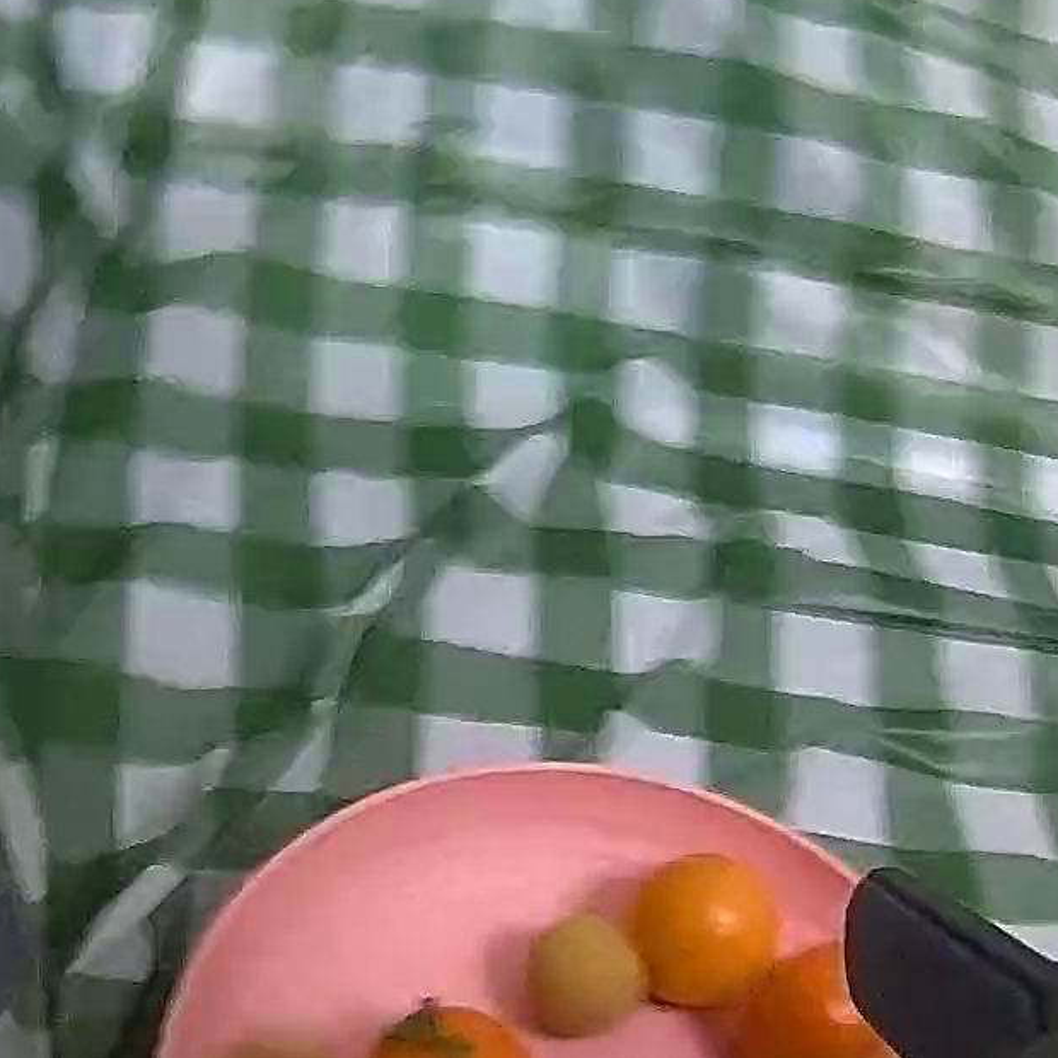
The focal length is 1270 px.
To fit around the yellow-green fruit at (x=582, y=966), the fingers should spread 1 in.
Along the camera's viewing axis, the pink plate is 12 in out.
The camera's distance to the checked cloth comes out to 19 in.
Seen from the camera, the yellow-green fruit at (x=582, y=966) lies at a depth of 11 in.
